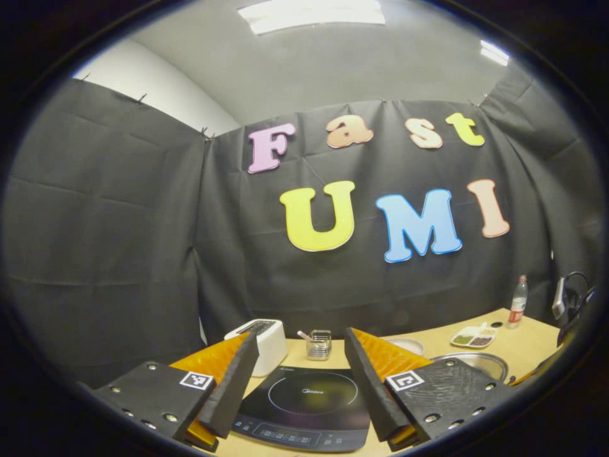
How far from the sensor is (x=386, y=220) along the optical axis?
822 mm

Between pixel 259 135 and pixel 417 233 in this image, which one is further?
pixel 259 135

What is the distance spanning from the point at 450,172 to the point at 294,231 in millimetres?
848

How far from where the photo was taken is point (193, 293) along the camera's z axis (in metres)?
0.892

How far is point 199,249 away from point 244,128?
918 millimetres

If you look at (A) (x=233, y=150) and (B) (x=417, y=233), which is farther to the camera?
(A) (x=233, y=150)

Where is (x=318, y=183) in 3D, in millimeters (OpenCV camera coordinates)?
(68, -246, 943)

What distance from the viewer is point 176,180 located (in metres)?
0.959

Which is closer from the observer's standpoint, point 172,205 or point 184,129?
point 172,205

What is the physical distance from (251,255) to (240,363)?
88.0 cm

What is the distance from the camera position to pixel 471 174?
74.5 centimetres

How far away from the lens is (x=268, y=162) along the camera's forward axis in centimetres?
105.1

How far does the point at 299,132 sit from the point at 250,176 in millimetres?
404

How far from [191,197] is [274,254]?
630mm

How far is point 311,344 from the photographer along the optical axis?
2.031ft

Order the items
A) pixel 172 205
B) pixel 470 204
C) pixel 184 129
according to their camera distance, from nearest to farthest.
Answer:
pixel 470 204, pixel 172 205, pixel 184 129

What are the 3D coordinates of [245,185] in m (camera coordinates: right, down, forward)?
(-0.322, -0.266, 1.048)

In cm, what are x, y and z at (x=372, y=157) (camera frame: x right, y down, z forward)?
(33.4, -39.5, 90.1)

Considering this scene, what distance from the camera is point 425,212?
0.785m

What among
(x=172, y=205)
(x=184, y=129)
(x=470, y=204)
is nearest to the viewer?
(x=470, y=204)

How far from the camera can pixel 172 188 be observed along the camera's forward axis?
93.2cm

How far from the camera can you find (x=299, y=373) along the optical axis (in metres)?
0.436

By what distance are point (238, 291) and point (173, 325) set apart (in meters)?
0.400
